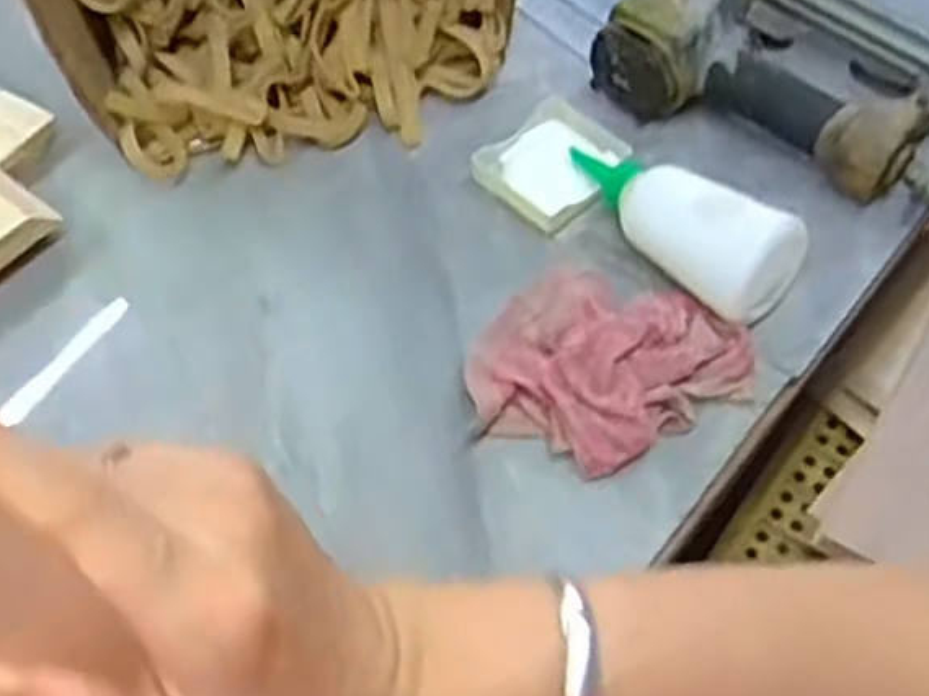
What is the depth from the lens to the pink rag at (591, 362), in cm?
58.8
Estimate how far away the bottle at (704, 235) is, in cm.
61.7
